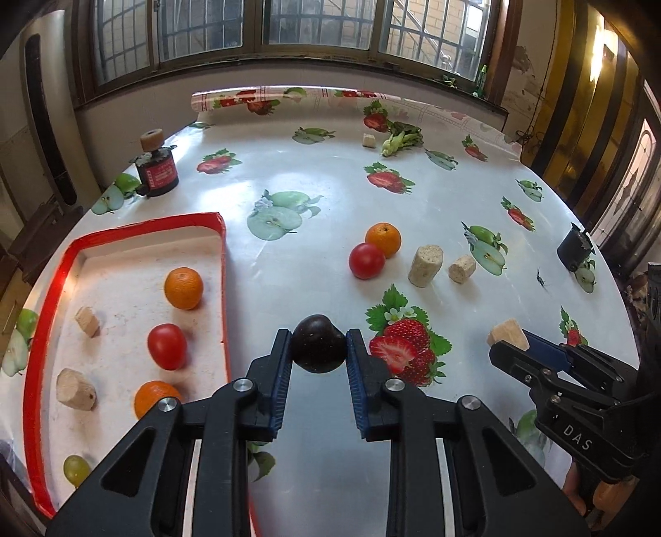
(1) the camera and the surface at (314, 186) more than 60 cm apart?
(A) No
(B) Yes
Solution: (A) No
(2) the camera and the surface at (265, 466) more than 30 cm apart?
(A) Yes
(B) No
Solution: (B) No
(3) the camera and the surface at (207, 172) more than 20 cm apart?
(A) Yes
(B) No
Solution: (A) Yes
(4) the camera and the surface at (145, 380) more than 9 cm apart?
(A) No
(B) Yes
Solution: (B) Yes
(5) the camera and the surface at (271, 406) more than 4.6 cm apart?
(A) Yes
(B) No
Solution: (A) Yes
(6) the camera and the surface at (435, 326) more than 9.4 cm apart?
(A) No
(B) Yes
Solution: (B) Yes
